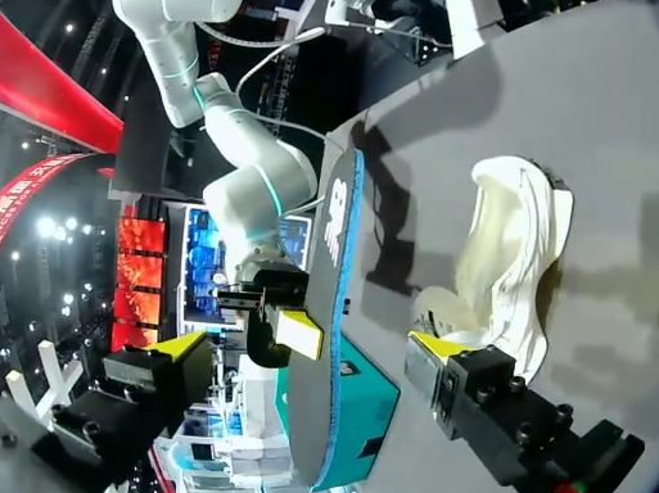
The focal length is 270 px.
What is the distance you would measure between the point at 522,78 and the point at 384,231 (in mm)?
404

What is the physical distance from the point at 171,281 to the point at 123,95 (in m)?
4.22

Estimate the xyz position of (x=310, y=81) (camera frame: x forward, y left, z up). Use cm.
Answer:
(222.6, 17.2, 155.4)

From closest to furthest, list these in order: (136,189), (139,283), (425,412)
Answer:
(425,412) < (136,189) < (139,283)

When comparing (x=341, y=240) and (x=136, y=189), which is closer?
(x=341, y=240)

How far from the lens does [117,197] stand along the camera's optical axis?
14.828ft

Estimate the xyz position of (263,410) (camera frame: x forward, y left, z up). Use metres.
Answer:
(3.868, 1.070, -2.750)

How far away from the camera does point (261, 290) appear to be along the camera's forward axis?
0.25 m

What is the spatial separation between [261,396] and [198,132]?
12.959ft

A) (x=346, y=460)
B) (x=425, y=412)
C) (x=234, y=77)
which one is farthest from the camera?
(x=234, y=77)

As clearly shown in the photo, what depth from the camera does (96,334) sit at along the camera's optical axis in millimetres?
4032

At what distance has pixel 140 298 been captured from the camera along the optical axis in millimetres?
4868

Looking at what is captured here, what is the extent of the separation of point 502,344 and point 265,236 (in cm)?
35.1

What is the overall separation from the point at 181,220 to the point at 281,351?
575.1 centimetres

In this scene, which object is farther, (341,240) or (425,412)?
(425,412)

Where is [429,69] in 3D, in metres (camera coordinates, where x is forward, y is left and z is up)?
(1.427, -0.671, 1.153)

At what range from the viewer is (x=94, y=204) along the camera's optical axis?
3858 mm

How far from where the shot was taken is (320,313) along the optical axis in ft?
0.58

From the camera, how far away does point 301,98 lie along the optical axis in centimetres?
223.0

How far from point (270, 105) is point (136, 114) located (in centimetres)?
123.8

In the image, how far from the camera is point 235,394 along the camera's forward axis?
412.0 cm

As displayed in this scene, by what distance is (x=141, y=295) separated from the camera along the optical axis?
4877 mm

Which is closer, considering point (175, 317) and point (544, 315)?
point (544, 315)
